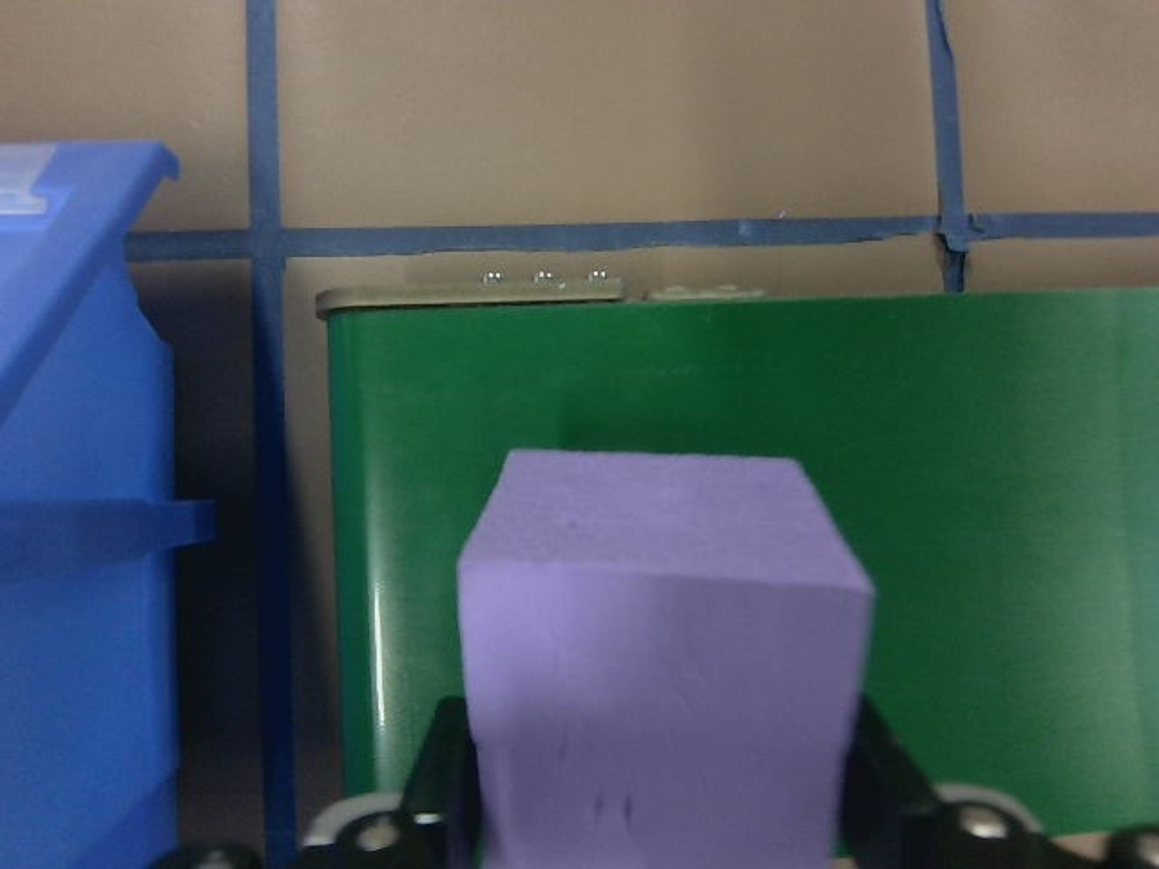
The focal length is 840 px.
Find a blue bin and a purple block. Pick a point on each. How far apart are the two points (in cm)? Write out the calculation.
Blue bin: pixel (95, 524), depth ≈ 19.9 cm
Purple block: pixel (665, 611), depth ≈ 12.2 cm
Offset in the image plane ≈ 12.9 cm
Depth offset = 19.9 − 12.2 = 7.7 cm
Total distance = √(offset in the image plane² + depth offset²) = √(12.9² + 7.7²) = 15.0 cm
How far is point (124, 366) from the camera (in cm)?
23.5
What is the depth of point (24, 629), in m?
0.176
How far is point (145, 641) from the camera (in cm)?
24.1
